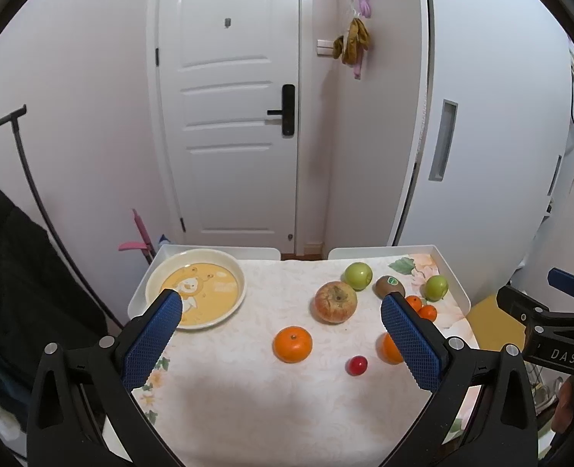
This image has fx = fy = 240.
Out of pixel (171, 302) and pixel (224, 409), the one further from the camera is pixel (224, 409).
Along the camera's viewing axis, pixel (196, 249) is 18.9 inches out.
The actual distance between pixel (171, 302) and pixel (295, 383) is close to 10.8 inches.
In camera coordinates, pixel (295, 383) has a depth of 11.3 inches.
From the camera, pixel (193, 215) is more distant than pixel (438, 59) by 43.9 inches.
